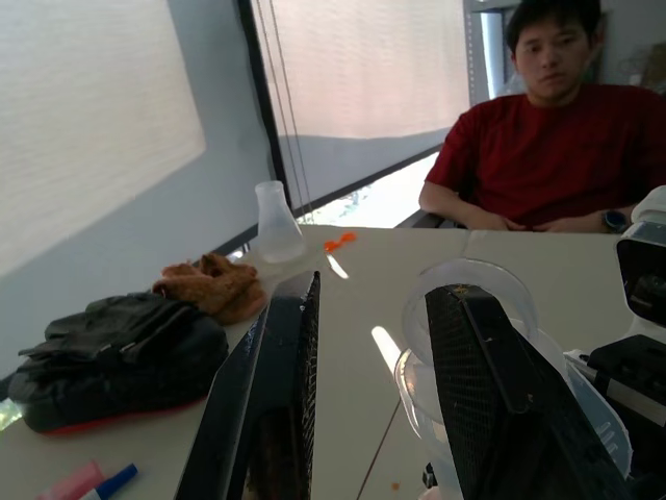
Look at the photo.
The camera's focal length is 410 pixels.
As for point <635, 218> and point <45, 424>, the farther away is point <45, 424>.
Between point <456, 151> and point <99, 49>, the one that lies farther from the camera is point <456, 151>.
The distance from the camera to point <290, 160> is 1.17 meters.
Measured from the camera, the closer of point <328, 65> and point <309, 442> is point <309, 442>.
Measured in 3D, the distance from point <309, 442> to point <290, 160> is 1.14 meters.
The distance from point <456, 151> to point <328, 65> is 0.44 meters.
